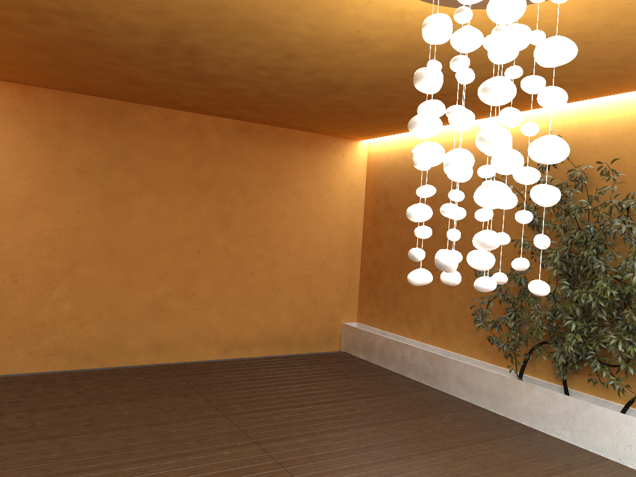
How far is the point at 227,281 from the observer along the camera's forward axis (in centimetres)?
690

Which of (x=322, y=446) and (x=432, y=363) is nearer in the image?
(x=322, y=446)

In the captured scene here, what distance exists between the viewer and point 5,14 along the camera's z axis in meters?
3.66

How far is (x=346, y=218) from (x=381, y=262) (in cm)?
80

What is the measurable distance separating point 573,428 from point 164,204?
4.80 meters

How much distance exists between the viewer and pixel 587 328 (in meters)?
4.74

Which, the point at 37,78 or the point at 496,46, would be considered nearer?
the point at 496,46

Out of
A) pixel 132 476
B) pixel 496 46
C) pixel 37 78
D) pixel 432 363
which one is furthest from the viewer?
pixel 432 363

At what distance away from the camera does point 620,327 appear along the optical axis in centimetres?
428

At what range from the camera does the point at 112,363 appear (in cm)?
624

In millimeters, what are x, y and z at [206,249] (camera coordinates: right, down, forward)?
(-1365, 133, 6745)

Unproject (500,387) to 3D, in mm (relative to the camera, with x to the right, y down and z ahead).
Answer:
(1784, 1456, 5392)

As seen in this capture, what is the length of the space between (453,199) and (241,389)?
147 inches

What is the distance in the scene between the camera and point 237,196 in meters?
6.92

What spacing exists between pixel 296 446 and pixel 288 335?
314 centimetres

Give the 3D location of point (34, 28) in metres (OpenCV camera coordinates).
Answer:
(-2.00, -1.49, 3.89)

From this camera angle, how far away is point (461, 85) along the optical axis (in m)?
4.67

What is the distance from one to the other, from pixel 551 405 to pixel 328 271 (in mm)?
3518

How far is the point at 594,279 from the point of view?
4519mm

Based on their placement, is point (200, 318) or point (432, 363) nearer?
point (432, 363)

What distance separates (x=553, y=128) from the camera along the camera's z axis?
5.29m

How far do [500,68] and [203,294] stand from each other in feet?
14.1

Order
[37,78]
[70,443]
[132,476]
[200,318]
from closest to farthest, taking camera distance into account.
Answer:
[132,476] < [70,443] < [37,78] < [200,318]
